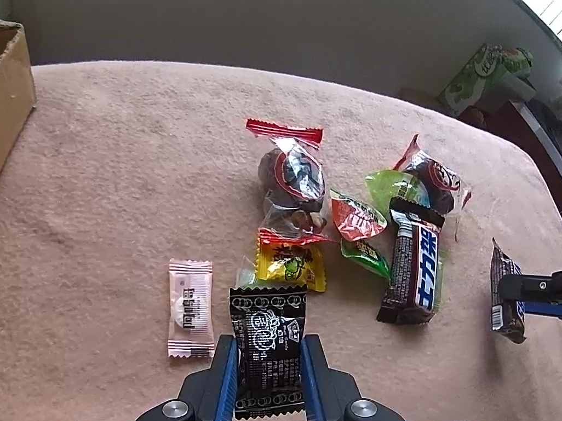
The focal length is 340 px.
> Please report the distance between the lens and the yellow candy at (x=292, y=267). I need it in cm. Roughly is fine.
17 cm
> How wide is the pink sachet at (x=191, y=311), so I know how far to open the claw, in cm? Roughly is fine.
2 cm
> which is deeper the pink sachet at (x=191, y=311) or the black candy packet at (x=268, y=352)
the pink sachet
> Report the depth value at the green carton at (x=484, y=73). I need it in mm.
653 mm
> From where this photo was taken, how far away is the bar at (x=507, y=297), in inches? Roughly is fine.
7 in
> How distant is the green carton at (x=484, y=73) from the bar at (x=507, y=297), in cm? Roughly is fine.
80 cm
